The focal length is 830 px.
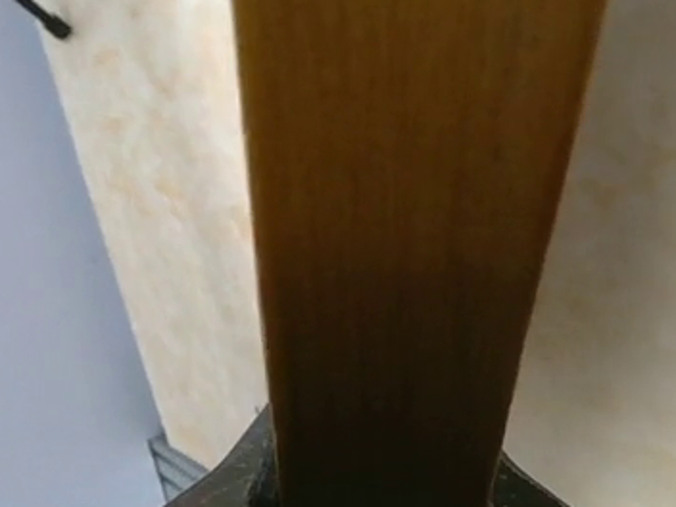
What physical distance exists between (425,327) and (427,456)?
0.017m

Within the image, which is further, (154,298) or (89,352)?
(89,352)

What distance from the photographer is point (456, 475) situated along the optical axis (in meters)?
0.085

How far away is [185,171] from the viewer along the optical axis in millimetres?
609

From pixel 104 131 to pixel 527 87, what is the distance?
0.713 meters

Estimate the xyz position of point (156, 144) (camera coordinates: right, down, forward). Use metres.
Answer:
(-0.135, -0.081, 0.641)

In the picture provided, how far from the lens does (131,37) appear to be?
2.026 ft

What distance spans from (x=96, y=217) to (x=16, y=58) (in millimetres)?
171

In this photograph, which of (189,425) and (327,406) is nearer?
(327,406)

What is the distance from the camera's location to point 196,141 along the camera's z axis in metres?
0.576

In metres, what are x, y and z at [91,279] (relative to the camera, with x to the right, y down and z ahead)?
(-0.254, 0.028, 0.882)

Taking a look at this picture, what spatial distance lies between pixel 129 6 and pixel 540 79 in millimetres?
586

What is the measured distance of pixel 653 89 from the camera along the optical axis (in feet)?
0.856

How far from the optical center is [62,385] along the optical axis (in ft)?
2.856

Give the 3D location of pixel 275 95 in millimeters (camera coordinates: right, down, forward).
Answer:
(-4, -12, 63)

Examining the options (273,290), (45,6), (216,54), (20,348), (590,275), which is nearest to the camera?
(273,290)

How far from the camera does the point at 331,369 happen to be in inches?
3.05

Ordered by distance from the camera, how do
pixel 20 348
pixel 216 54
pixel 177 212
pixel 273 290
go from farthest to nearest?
pixel 20 348 → pixel 177 212 → pixel 216 54 → pixel 273 290

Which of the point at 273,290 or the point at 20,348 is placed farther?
the point at 20,348

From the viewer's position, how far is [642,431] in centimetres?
30.9

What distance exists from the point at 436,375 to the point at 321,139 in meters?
0.026

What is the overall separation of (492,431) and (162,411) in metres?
0.825

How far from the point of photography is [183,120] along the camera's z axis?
584 mm
